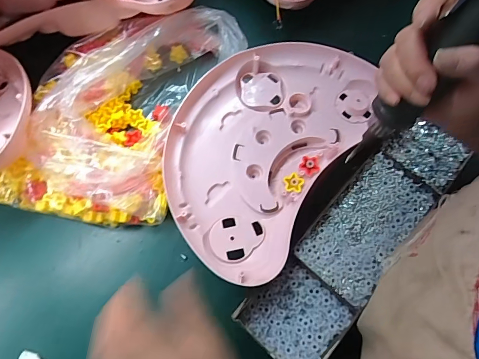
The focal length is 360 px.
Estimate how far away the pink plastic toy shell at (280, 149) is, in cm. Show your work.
Edge pixels: (345, 50), (210, 270)
Physical span ≈ 33.0 cm
Span in pixels = sqrt((345 - 210)^2 + (270 - 50)^2) = 258 px
Depth = focal length * physical span / span in pixels = 360 * 33.0 / 258 = 46.0 cm
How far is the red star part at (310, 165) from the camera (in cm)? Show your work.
Edge pixels: (298, 167), (320, 167)
Physical span ≈ 2.8 cm
Span in pixels = 320 - 298 = 22 px
Depth = focal length * physical span / span in pixels = 360 * 2.8 / 22 = 45.8 cm
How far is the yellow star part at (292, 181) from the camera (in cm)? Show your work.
Edge pixels: (283, 181), (305, 181)
Physical span ≈ 2.8 cm
Span in pixels = 305 - 283 = 22 px
Depth = focal length * physical span / span in pixels = 360 * 2.8 / 22 = 45.8 cm
